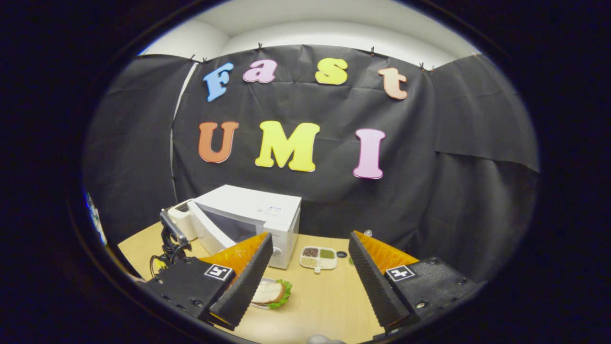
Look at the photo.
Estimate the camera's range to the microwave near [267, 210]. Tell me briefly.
The estimated depth of the microwave near [267, 210] from the camera is 534 mm.

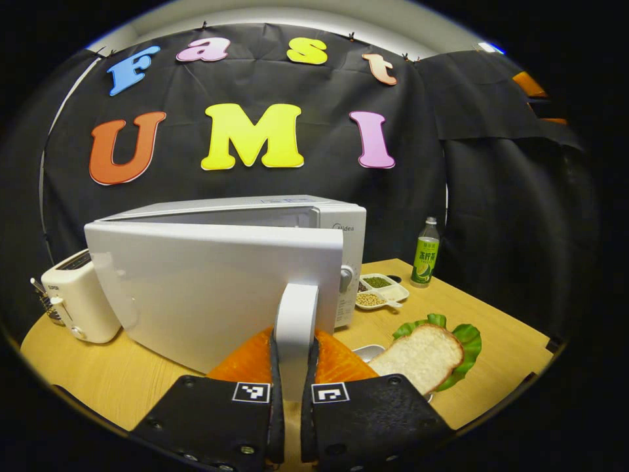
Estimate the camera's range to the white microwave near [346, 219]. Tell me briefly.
The estimated depth of the white microwave near [346, 219] from the camera is 274 mm.

